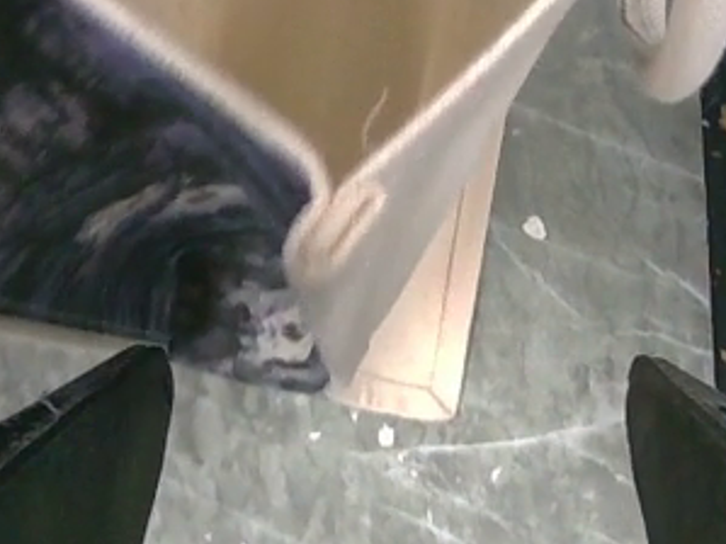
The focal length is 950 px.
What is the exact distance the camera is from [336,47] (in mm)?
413

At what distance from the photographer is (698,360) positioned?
38.3 centimetres

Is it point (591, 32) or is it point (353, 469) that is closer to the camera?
point (353, 469)

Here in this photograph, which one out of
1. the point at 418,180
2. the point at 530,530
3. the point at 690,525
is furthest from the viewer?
the point at 530,530

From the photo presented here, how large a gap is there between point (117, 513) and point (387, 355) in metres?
0.284

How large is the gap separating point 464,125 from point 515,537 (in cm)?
28.6

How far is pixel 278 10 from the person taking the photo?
16.48 inches

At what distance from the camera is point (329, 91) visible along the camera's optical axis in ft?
1.343

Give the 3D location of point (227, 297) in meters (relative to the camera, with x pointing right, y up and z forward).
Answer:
(-0.053, -0.010, 0.380)

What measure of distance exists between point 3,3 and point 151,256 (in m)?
0.194

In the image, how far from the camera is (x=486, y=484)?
0.381m

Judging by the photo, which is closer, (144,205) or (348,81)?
(144,205)

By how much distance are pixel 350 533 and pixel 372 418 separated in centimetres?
4.6

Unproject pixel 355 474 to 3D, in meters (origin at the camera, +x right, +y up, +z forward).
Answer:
(-0.003, -0.082, 0.385)

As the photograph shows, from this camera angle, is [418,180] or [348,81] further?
[348,81]

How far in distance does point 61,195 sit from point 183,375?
17.8 centimetres

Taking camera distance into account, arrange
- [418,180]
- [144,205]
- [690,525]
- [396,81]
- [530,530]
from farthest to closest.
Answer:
[396,81] > [530,530] > [144,205] > [418,180] > [690,525]

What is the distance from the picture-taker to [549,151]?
0.406m

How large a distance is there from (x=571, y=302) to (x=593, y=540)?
0.096 metres

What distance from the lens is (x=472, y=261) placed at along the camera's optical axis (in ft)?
1.308

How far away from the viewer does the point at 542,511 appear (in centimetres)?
37.7

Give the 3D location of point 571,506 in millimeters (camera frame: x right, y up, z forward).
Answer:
(83, -93, 377)

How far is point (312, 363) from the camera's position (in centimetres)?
38.3
